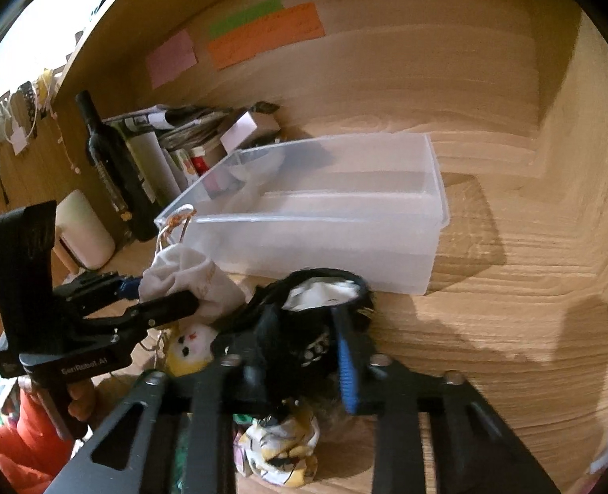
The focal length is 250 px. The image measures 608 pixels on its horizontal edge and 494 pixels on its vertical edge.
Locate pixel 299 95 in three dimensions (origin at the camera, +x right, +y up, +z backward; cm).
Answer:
(-0.8, 24.0, -33.7)

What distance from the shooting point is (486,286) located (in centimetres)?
15.6

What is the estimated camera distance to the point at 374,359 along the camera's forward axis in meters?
0.078

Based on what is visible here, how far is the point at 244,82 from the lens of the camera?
34.5cm

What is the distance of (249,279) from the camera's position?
233 mm

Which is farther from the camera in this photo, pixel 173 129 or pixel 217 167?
pixel 173 129

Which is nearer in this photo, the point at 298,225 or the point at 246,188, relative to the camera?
the point at 298,225

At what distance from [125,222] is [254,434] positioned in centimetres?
40.6

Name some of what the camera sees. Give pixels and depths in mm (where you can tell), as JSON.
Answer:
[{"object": "yellow plush toy", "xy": [190, 345], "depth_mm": 144}, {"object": "pouch", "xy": [186, 272], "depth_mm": 158}, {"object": "black fabric bag", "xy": [309, 329]}, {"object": "patterned cloth", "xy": [278, 449], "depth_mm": 78}]

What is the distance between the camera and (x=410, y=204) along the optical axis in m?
0.257

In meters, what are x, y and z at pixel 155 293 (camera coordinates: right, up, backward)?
(-0.106, -0.033, -0.151)

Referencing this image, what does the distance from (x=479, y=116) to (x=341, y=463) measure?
16.39 inches

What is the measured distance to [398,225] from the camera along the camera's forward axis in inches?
5.15

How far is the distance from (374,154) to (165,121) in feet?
0.995

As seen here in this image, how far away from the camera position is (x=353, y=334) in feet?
0.319

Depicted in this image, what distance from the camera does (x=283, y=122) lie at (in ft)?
1.247

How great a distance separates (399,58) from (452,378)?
36.2cm

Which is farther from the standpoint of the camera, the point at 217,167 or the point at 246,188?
the point at 246,188
